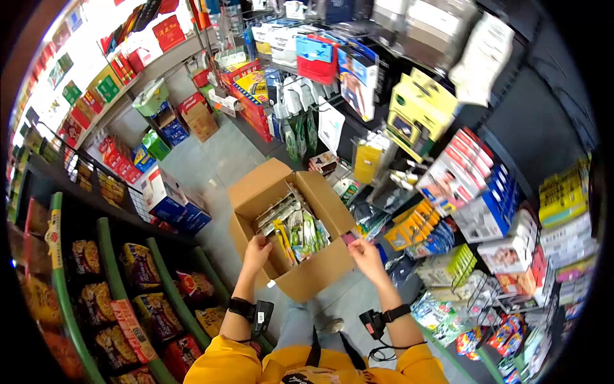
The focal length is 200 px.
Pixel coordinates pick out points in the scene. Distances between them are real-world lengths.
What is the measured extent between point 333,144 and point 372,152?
178mm

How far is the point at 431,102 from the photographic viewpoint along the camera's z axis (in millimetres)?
314

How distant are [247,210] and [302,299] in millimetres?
446

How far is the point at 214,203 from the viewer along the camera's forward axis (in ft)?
5.09

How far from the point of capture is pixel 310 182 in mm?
869

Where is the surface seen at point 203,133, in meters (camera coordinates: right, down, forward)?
(-0.938, -0.556, 1.594)

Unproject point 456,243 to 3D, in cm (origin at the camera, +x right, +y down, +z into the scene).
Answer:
(67.2, 22.0, 65.8)

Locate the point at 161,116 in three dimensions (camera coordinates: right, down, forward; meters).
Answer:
(-1.360, -0.722, 1.397)

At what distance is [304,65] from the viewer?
0.54 metres

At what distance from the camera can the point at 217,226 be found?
1342 millimetres

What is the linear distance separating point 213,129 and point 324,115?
1.46 m

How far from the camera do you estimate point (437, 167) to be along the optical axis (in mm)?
415

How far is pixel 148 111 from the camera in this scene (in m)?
1.23

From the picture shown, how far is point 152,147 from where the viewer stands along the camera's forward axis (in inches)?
57.89

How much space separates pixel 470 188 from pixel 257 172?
844mm

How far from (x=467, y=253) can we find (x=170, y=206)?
149.3 cm

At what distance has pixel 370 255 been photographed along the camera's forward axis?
0.40 meters

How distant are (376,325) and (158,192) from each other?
1.16 metres
